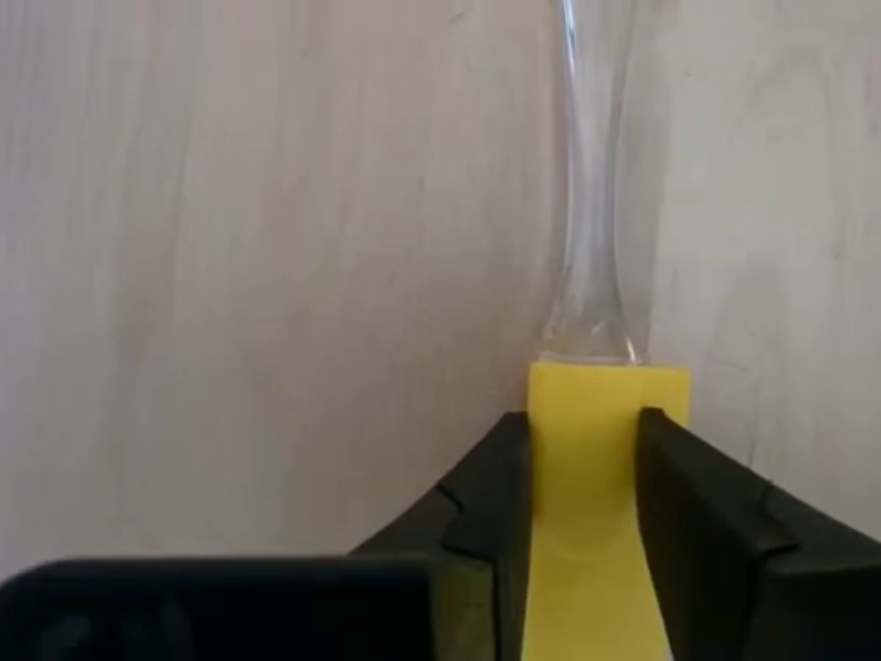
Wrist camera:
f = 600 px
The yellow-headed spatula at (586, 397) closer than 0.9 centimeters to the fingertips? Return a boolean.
False

